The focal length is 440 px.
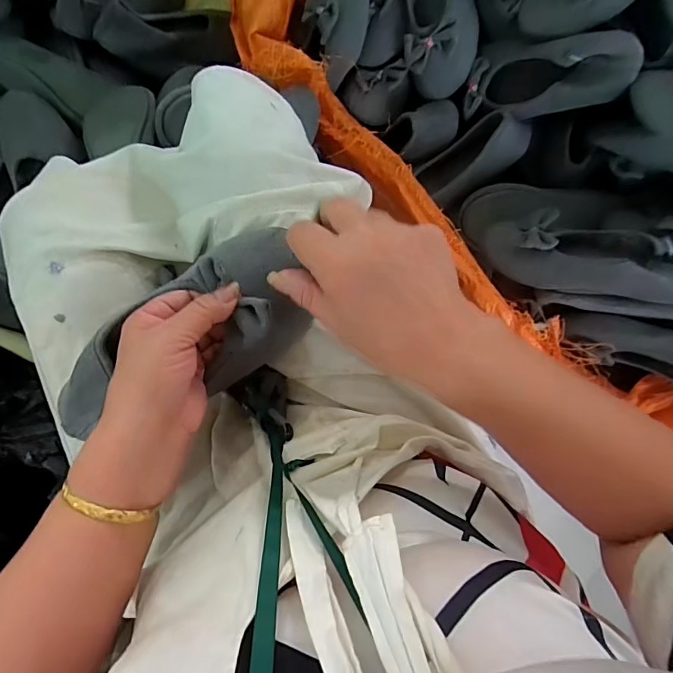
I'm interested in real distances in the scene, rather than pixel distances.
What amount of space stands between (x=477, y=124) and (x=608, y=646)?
1.945 ft

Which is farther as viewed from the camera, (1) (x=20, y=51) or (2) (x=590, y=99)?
(1) (x=20, y=51)

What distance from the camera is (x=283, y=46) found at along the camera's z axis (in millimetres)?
559

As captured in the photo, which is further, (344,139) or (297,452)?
(344,139)

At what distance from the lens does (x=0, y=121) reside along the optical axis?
578 millimetres

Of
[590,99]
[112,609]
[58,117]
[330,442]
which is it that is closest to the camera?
[112,609]

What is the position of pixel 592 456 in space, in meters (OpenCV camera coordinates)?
(0.163, 0.076, 0.280)

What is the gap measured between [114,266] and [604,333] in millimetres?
567

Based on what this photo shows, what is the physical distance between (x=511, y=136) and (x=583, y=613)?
56.7 centimetres

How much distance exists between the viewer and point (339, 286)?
25.1 cm

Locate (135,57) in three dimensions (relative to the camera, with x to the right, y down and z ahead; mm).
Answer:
(-299, -414, 653)

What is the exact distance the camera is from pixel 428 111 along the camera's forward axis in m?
0.60

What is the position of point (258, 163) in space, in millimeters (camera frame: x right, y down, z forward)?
(-64, -143, 364)

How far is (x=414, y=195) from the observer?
54.9 cm

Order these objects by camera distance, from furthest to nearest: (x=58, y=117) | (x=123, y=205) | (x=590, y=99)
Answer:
(x=58, y=117) > (x=590, y=99) > (x=123, y=205)

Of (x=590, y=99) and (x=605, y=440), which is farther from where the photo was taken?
(x=590, y=99)

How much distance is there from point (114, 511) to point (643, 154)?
0.63 m

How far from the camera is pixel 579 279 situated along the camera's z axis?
0.52 m

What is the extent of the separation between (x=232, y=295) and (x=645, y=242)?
49.3cm

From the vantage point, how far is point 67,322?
36.3cm

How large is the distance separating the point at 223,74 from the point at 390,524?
37.9 cm

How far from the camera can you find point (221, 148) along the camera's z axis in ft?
1.18

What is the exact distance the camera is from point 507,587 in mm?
203
